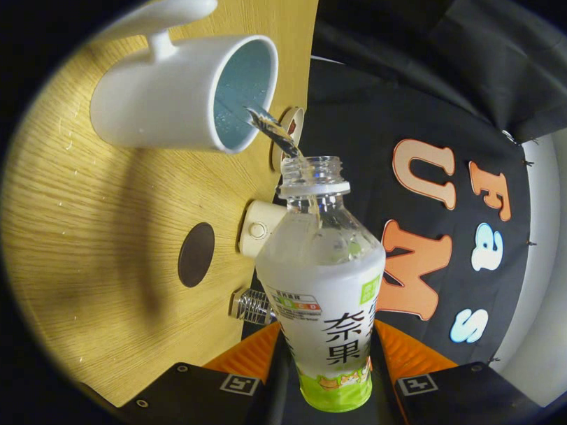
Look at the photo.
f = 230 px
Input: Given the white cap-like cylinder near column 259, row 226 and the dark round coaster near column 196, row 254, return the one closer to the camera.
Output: The dark round coaster.
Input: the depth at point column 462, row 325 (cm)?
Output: 60.3cm.
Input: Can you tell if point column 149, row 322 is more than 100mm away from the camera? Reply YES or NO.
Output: YES.
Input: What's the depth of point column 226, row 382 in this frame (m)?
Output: 0.065m.
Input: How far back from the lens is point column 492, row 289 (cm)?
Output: 63.2cm.
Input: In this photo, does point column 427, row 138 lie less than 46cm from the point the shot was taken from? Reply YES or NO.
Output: NO.
